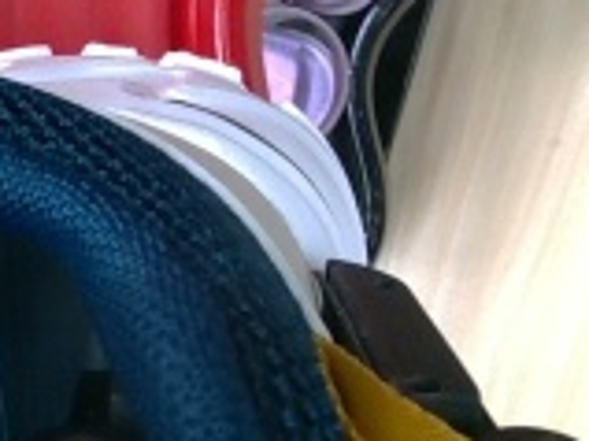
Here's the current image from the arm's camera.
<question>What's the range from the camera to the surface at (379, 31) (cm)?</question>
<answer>38.3</answer>
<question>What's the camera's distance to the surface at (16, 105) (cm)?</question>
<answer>7.5</answer>
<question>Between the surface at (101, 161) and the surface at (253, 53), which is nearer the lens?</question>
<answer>surface at (101, 161)</answer>
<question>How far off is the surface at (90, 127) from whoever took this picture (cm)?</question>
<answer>7.7</answer>
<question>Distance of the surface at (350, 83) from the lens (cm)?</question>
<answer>37.9</answer>
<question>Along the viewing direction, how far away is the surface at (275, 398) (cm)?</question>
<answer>7.1</answer>
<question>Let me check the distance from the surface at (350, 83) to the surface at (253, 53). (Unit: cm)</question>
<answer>19.0</answer>
